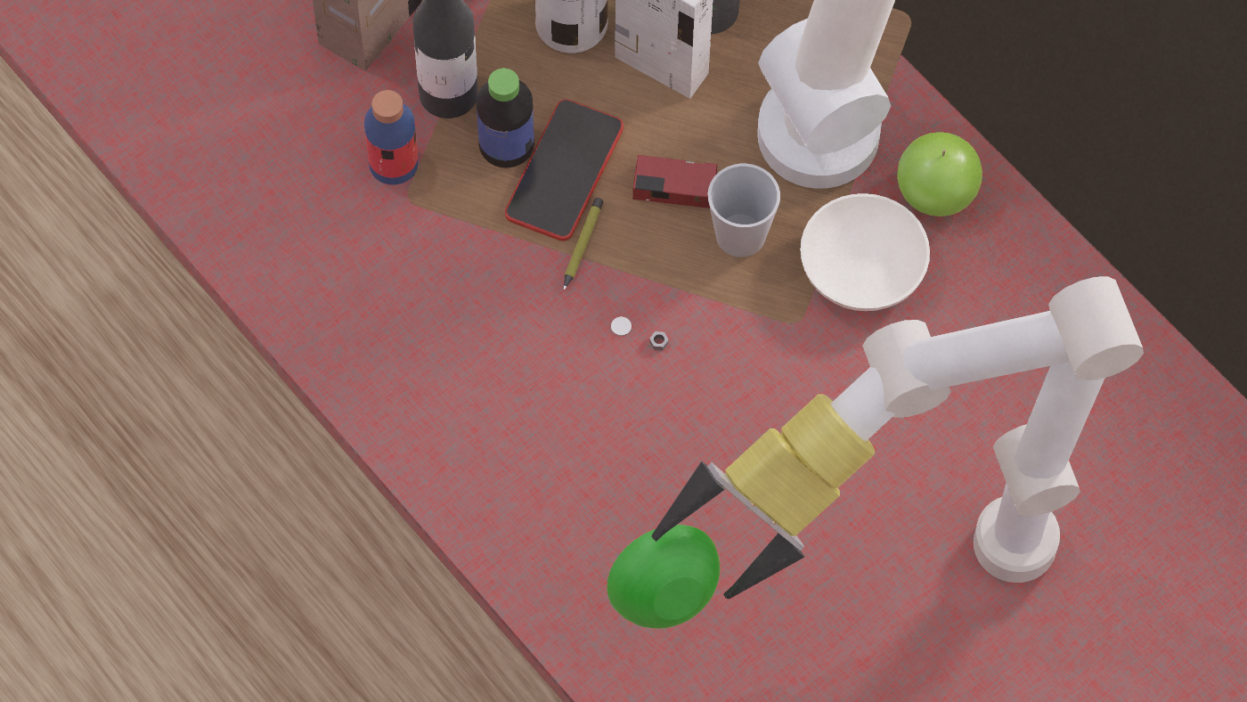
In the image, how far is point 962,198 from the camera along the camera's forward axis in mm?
3386

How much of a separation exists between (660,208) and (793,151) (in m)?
0.144

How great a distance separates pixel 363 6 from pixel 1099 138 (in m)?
1.002

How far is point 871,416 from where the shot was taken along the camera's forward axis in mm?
3037

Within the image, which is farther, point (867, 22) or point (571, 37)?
point (571, 37)

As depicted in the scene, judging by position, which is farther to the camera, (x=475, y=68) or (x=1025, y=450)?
(x=475, y=68)

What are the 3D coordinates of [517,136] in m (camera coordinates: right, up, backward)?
(-0.104, 0.212, -3.406)

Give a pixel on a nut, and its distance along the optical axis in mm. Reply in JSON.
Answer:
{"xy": [658, 336], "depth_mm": 3371}

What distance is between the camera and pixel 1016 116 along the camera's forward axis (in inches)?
162.72

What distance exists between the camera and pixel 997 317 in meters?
3.388

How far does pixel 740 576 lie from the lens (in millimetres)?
3122

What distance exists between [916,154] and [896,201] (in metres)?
0.052

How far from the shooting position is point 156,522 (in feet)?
14.115

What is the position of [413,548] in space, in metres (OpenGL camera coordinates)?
(-0.261, -0.246, -4.290)

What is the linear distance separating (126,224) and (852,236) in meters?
1.378

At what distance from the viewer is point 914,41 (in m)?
4.240

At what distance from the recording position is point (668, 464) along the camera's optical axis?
3316mm

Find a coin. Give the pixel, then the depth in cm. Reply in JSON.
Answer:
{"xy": [621, 326], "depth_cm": 337.8}
